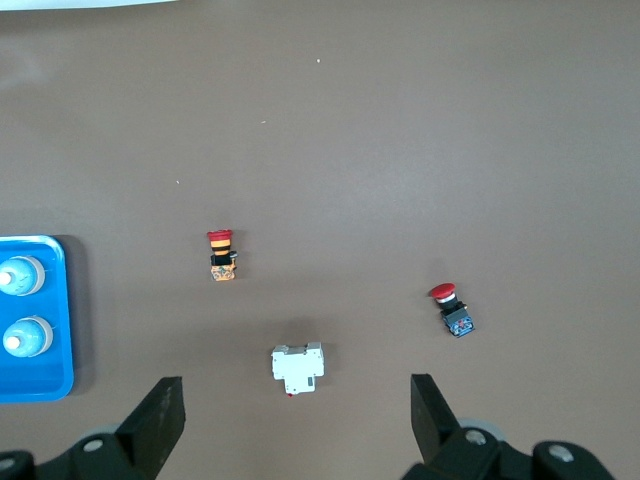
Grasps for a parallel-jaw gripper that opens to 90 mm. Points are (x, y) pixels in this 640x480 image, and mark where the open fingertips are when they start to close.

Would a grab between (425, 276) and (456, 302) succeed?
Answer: No

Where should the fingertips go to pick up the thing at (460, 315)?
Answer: [[433, 316], [467, 301]]

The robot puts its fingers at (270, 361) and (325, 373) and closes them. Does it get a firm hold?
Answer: Yes

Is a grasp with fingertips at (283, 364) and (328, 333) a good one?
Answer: No

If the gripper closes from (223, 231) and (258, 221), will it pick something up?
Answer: No

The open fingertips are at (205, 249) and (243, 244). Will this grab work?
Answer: Yes

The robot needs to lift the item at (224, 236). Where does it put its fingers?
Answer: [[208, 255], [244, 253]]

